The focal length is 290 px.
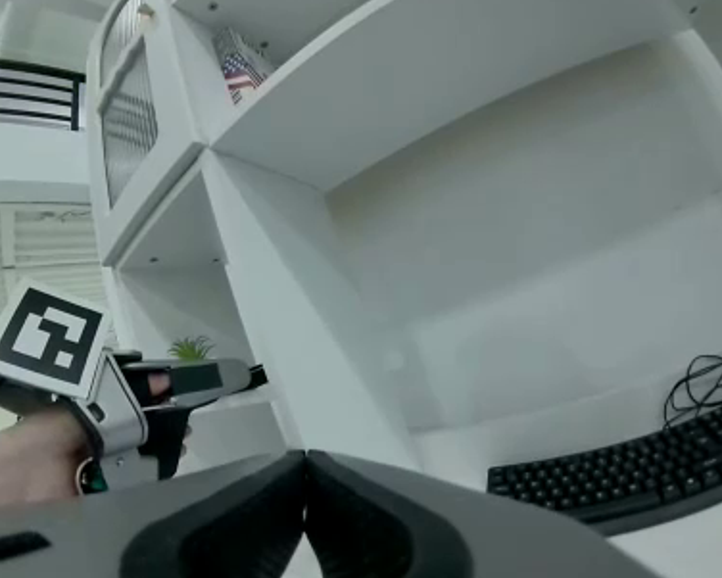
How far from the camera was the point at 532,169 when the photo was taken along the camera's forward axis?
1.300 ft

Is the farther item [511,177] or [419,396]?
[419,396]

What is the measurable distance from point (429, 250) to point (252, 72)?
375 millimetres

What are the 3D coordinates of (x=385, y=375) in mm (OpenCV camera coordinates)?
(36, 123, 408)

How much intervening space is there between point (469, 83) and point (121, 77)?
54.6 centimetres

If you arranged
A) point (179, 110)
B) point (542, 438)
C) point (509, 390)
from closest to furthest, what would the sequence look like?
point (179, 110) < point (542, 438) < point (509, 390)

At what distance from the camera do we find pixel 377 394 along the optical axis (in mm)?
371

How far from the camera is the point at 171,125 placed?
10.16 inches

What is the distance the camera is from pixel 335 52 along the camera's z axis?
0.213 meters

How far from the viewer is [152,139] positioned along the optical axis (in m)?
0.287

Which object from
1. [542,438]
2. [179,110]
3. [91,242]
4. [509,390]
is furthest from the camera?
[91,242]

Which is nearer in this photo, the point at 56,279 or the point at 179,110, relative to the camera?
the point at 179,110

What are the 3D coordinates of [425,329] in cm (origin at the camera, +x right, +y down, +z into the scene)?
(10.7, 6.6, 47.8)

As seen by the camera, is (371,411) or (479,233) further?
(479,233)

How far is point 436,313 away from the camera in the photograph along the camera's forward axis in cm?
47.0

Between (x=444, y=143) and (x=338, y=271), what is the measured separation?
0.888 feet

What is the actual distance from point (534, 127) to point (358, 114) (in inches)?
10.93

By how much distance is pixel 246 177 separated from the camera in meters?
0.294

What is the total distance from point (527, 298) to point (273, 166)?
395mm

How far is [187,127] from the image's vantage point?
0.809ft

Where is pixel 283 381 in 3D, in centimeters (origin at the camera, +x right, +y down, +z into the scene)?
(-6.6, 8.0, 23.6)

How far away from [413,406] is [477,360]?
0.455ft

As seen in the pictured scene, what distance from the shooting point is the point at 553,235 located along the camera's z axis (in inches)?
15.42
